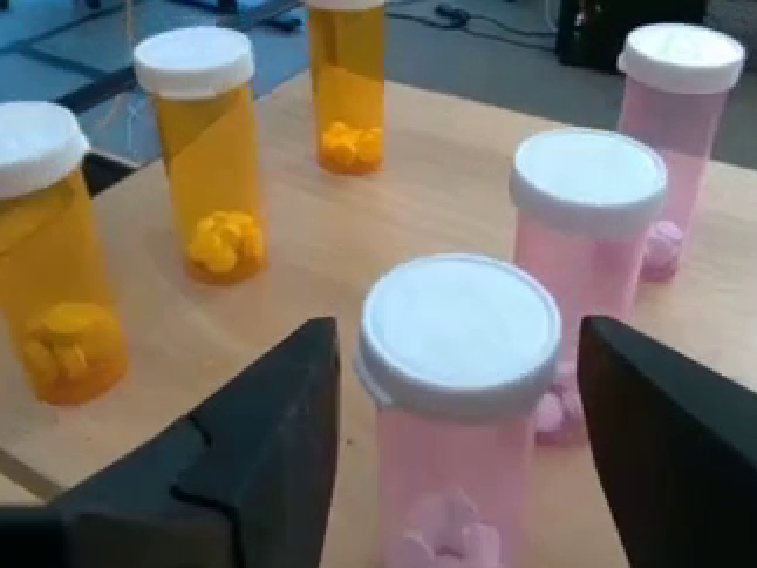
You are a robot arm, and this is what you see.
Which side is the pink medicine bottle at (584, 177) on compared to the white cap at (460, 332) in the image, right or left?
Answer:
right
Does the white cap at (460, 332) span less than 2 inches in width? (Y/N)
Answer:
Y
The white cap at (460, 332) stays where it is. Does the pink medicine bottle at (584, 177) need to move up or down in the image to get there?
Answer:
down
